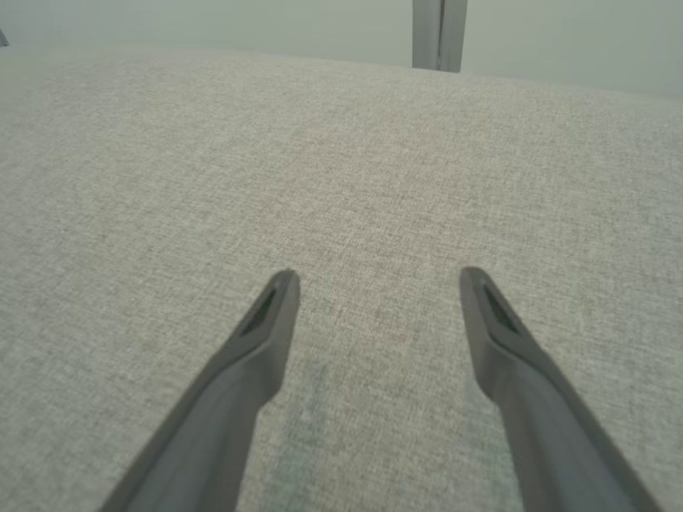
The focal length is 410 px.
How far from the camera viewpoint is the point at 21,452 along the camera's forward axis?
4.74 inches

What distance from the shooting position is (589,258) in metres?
0.14

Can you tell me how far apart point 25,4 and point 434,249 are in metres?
1.11

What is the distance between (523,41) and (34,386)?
2.018ft

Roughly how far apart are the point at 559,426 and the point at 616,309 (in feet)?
0.28

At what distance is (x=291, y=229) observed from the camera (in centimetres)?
17.0

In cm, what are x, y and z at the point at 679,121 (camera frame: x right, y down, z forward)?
(19.6, -7.9, 21.8)

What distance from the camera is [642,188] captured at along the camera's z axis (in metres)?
0.17

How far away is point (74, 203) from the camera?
199 mm

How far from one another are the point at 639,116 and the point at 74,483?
31.0 cm

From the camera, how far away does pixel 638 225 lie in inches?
6.09

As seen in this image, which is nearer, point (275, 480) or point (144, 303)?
point (275, 480)

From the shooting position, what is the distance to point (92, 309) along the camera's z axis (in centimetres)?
15.2

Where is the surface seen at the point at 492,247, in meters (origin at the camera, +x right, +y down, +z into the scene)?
(0.058, -0.003, 0.153)

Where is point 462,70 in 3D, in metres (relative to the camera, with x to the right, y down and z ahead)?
(0.180, -0.275, 0.585)

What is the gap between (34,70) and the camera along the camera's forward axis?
35.8 centimetres

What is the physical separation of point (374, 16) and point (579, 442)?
64.1cm

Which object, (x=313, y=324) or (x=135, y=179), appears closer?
(x=313, y=324)

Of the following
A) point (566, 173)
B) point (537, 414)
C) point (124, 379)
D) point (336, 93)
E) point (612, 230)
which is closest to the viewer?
point (537, 414)

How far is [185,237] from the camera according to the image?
0.568 ft

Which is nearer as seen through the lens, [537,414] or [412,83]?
[537,414]

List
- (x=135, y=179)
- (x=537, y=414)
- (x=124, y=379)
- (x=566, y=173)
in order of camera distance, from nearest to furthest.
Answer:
(x=537, y=414) → (x=124, y=379) → (x=566, y=173) → (x=135, y=179)

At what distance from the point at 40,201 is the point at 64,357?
0.341 feet
